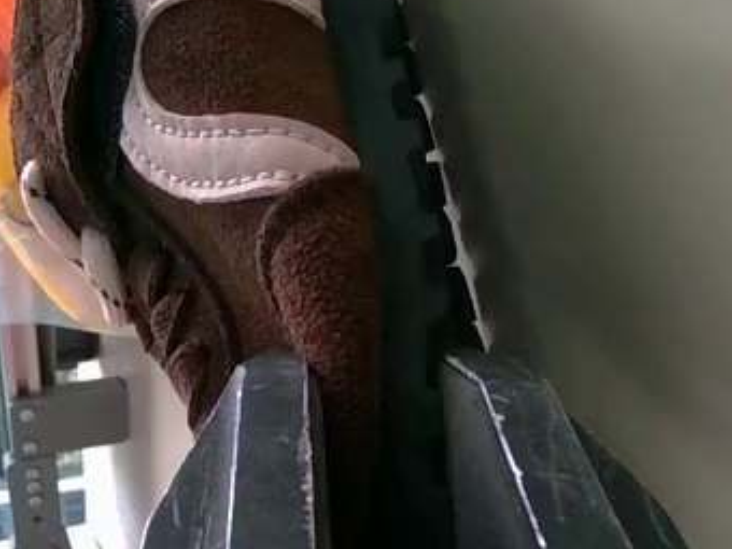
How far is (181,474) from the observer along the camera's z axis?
0.076m

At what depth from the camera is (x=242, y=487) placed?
2.67 inches

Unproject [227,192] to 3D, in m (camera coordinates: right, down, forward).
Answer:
(-0.018, -0.010, 0.109)

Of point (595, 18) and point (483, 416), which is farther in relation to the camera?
point (595, 18)

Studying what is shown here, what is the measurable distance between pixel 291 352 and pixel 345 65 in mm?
47

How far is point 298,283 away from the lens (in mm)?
103

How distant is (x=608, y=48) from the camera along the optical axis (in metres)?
0.118

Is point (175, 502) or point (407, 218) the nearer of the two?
point (175, 502)

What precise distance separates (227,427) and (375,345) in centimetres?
2.6

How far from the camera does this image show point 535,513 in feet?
0.226

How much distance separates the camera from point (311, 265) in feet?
0.340

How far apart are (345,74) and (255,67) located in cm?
1.5

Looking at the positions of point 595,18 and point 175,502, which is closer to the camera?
point 175,502

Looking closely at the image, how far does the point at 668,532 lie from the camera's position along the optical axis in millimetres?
72

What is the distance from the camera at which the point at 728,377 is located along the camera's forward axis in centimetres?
10.3

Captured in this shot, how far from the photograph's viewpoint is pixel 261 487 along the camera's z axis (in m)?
0.068

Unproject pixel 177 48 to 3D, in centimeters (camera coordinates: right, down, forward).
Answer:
(-2.5, -3.0, 11.4)

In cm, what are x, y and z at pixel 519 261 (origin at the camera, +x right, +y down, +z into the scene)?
(2.3, -0.2, 13.1)

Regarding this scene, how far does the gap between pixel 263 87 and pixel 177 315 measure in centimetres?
3.2
